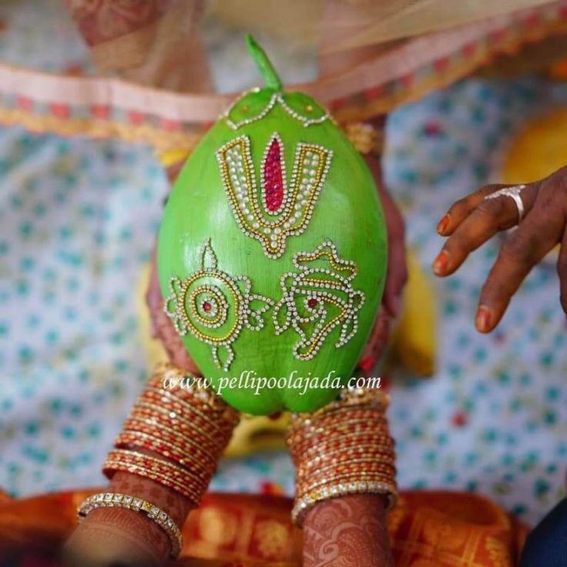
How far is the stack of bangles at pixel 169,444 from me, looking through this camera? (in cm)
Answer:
around 85.6 cm
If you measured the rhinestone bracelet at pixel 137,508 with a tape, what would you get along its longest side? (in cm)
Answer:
around 6.6 cm
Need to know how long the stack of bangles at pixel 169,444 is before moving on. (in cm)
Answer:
around 10.0 cm
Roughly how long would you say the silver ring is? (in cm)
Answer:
around 1.9 cm
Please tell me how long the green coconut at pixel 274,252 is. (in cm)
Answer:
around 24.8 cm
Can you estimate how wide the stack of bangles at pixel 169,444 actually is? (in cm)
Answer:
around 7.0 cm
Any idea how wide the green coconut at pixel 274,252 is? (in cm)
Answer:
around 15.3 cm
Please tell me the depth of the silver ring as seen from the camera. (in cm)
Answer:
around 78.5 cm
